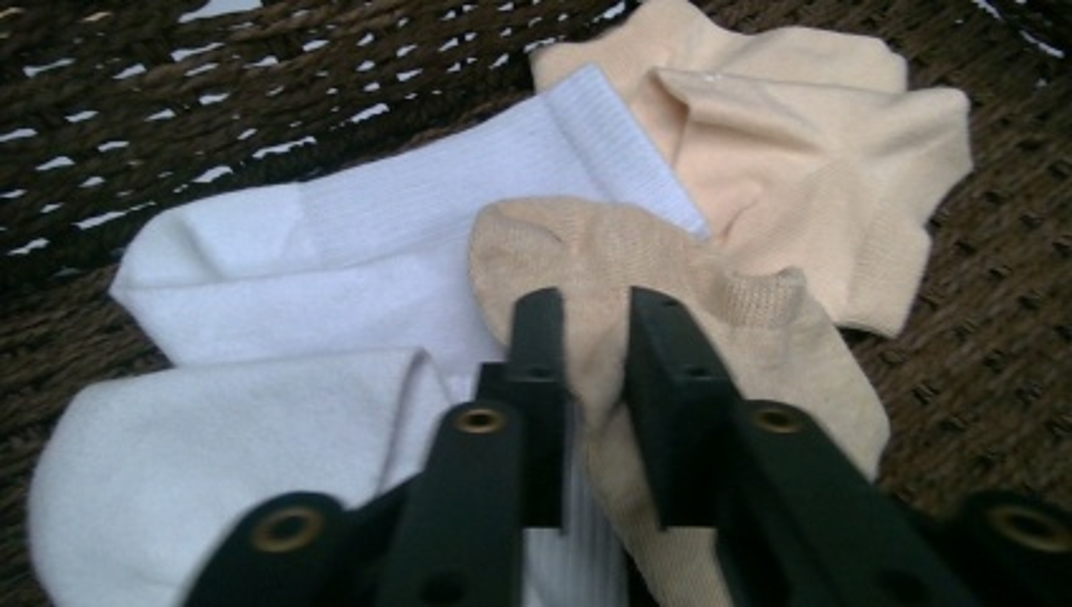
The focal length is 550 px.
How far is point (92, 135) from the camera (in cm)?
13.4
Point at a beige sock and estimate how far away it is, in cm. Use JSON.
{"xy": [820, 158], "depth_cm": 15.8}
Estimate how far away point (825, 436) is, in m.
0.067
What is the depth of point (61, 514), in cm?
11.7
